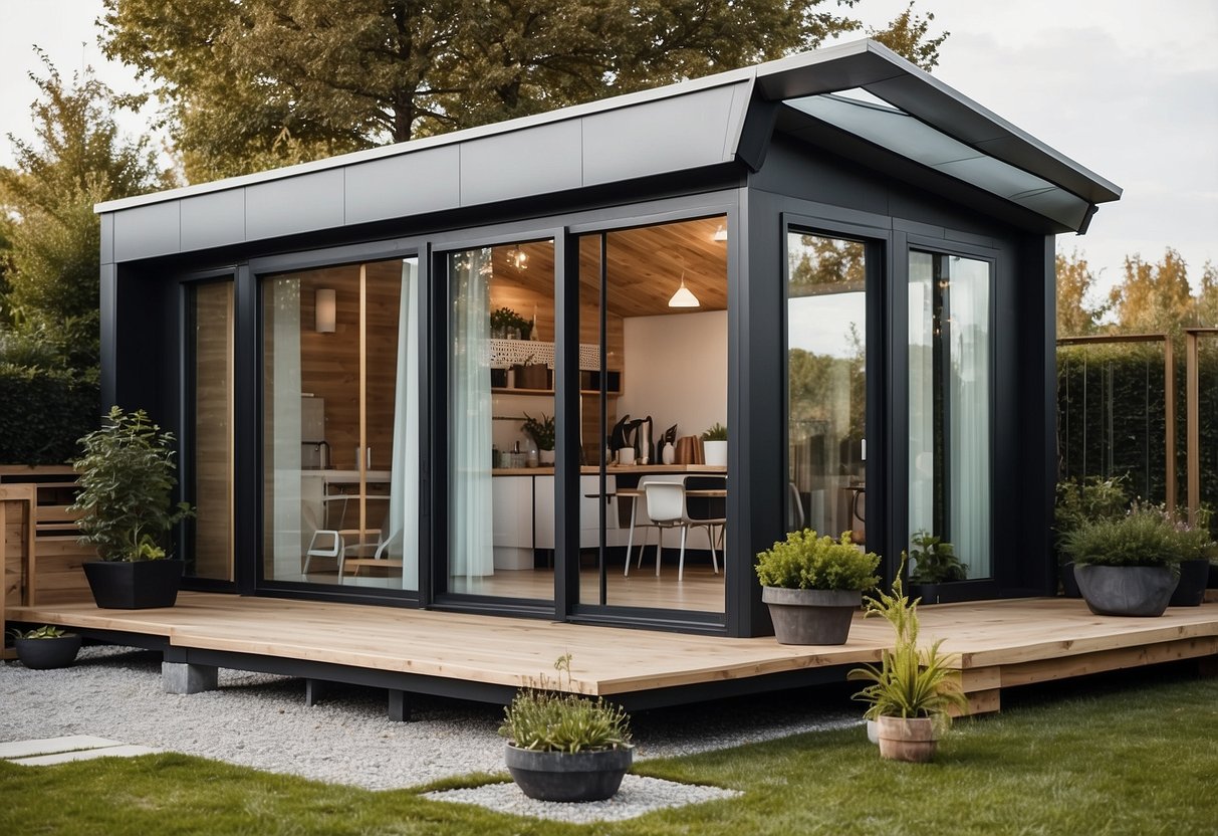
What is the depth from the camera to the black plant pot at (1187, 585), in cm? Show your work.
Edge pixels: (1196, 559), (1185, 606)
True span across the view ≈ 29.1 cm
Span in pixels = √((1196 − 1185)² + (606 − 559)²) = 48 px
Focal length ≈ 1450 px
Distance from the camera = focal length × true span ÷ span in pixels = 1450 × 29.1 ÷ 48 = 879.1 cm
